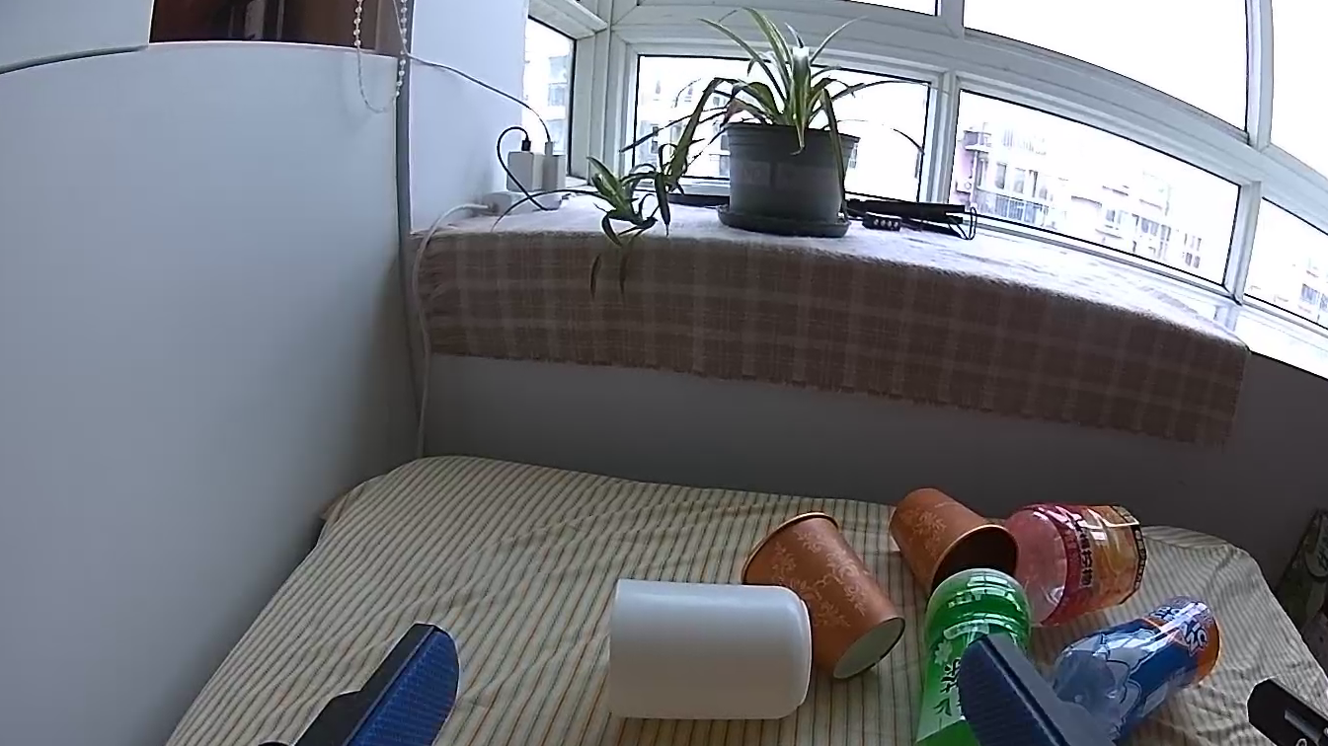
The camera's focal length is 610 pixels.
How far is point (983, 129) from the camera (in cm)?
107.1
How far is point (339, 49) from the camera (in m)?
0.37
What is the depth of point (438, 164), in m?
0.57
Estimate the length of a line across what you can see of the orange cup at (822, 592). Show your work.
True span ≈ 10.1 cm
Edge pixels: (771, 529), (878, 661)
Span in the image = √((878 - 771)² + (661 - 529)²) = 170 px
